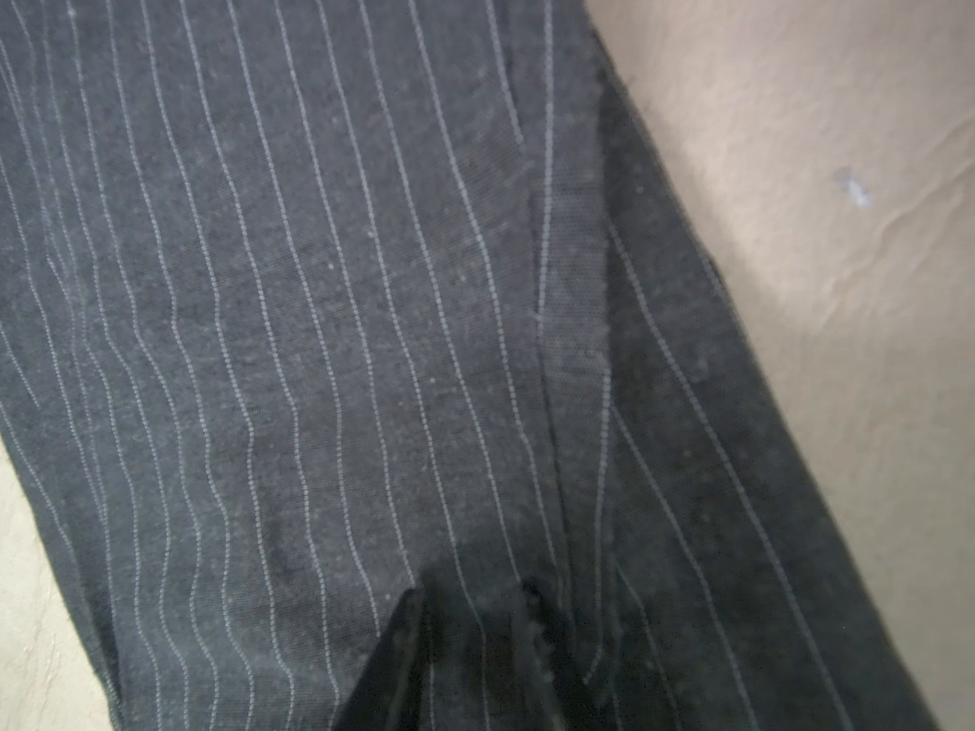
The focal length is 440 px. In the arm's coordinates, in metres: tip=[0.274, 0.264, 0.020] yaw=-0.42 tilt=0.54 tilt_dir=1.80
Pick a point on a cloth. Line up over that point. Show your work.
Cloth: pixel (327, 283)
Going straight down, the gripper lands at: (474, 606)
Error right in the image ~ -0.031 m
Error up in the image ~ 0.068 m
Image right, in the arm's axes = (cos(yaw), sin(yaw)) = (cos(-0.42), sin(-0.42)) = (0.913, -0.408)
Image up, in the arm's axes = (-sin(yaw), cos(yaw)) = (0.408, 0.913)
Move = error right * image right + error up * image up = -0.031 * (0.913, -0.408) + 0.068 * (0.408, 0.913) = (-0.001, 0.075) m
New position = tip + move = (0.274, 0.264) + (-0.001, 0.075) = (0.273, 0.339) m
Distance to move = sqrt((-0.001)**2 + 0.075**2) = 0.075 m
Lined up before the move (within 0.02 m)? 0.075 >= 0.02, so no
